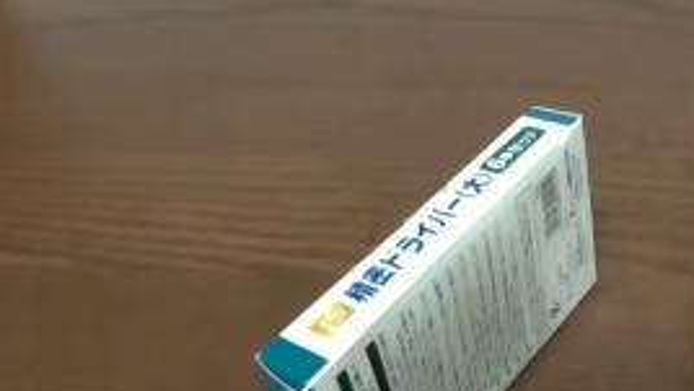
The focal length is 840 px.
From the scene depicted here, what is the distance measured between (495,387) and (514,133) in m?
0.086

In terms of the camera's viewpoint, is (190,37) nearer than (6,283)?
No

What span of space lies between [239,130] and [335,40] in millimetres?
99

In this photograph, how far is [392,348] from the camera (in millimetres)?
231

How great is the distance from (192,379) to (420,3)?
299 millimetres

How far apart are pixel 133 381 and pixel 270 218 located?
9.5 cm

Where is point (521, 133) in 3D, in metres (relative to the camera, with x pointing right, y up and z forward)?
(0.058, 0.021, 0.273)

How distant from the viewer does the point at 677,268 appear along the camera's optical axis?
0.318m

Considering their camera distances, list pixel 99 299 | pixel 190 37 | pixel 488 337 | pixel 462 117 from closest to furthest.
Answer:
pixel 488 337 < pixel 99 299 < pixel 462 117 < pixel 190 37

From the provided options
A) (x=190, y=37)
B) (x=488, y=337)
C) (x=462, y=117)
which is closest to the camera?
(x=488, y=337)

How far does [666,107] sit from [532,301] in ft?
0.558

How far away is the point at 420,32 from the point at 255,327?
23.4cm

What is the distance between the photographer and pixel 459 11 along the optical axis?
0.514 metres

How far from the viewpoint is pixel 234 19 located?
561mm

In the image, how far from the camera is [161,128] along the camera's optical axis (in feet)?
1.539

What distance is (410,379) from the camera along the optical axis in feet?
0.790

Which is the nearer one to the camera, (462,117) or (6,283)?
(6,283)

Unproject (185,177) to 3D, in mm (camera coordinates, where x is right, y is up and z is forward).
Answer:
(-77, 9, 430)

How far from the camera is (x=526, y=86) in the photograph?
43.6 cm

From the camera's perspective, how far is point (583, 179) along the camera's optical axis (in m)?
0.284

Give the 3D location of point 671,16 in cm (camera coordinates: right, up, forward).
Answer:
(18.9, 10.4, 46.5)

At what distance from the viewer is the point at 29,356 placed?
35.4 centimetres
